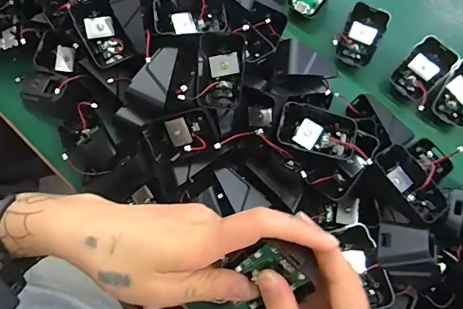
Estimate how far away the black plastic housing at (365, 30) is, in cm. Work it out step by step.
Edge pixels: (373, 7), (344, 63)
True span ~ 7.3 cm
Span in pixels = sqrt((373 - 344)**2 + (63 - 7)**2) = 63 px
Focal length ~ 410 px
Depth = focal length * true span / span in pixels = 410 * 7.3 / 63 = 47.5 cm
